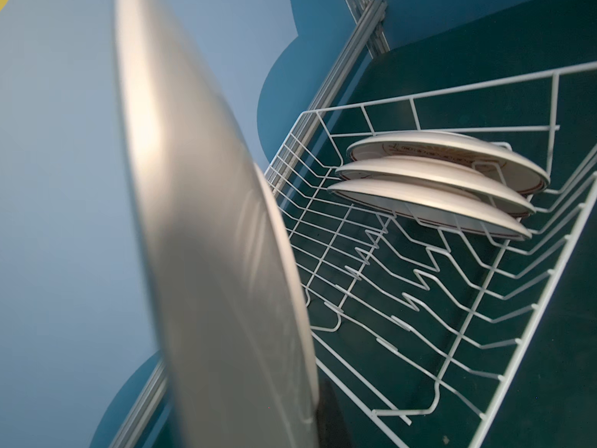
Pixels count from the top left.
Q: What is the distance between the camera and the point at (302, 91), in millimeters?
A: 607 mm.
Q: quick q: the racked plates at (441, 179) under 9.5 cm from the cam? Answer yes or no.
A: No.
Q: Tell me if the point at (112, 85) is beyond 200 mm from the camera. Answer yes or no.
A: Yes.
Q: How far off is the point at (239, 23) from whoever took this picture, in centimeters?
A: 50.1 cm.
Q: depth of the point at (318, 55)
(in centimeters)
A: 61.6 cm.
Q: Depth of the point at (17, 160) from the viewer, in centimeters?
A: 35.5 cm.
